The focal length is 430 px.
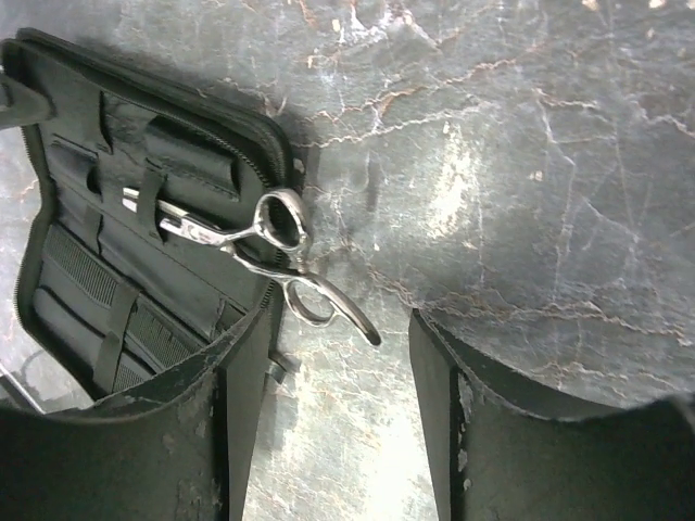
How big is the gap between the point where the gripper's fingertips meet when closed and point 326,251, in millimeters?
33

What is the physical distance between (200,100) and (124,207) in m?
0.10

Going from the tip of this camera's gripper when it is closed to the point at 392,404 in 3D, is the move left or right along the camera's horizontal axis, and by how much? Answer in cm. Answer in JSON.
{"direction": "right", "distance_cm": 2.1}

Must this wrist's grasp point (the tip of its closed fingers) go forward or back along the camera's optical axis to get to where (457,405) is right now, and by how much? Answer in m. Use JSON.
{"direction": "back", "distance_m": 0.058}

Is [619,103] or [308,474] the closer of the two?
[619,103]

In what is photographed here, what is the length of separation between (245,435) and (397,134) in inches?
4.04

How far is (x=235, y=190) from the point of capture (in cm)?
17.0

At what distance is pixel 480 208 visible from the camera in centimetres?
13.0

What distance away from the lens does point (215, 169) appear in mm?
172

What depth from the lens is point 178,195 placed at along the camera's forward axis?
199 mm

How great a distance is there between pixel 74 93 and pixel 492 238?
229 millimetres

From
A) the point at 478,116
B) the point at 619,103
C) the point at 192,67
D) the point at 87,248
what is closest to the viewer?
the point at 619,103

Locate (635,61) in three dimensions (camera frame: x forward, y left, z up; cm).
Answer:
(9.9, -6.9, 4.7)

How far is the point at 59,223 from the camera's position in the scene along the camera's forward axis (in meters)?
0.29

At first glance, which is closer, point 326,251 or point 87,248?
point 326,251

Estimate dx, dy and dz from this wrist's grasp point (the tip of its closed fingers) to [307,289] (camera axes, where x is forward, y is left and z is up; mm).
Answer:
(32, 14, 9)

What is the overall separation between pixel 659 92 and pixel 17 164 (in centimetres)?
41.6

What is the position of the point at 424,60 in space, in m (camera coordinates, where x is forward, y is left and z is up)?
(0.128, -0.024, 0.061)

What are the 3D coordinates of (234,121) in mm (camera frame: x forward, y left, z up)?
(162, 43, 54)

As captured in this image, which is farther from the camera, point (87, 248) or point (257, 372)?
point (87, 248)

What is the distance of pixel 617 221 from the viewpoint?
4.31 inches

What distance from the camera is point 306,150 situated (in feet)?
0.54

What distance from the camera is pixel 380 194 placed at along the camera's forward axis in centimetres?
14.9

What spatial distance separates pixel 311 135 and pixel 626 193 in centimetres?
10.4

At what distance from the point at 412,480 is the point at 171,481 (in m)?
0.13

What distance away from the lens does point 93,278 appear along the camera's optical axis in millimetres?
274

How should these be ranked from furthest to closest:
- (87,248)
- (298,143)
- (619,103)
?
(87,248) > (298,143) > (619,103)
